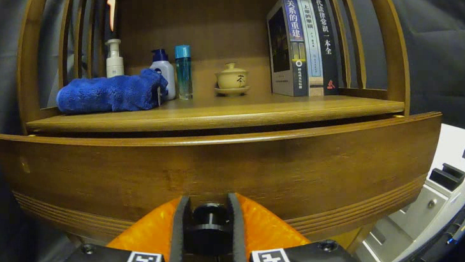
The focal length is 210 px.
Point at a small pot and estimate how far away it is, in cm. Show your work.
Location: (233, 78)
Opposite edges: (215, 75), (247, 75)
Span in the image = 247 − 215 = 32 px
True span ≈ 7.6 cm
Distance from the camera = focal length × true span ÷ span in the image = 210 × 7.6 ÷ 32 = 49.9 cm
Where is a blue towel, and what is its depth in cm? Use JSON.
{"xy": [122, 92], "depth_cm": 29.2}
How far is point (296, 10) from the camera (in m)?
0.362
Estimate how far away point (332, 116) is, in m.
0.198
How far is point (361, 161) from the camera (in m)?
0.154
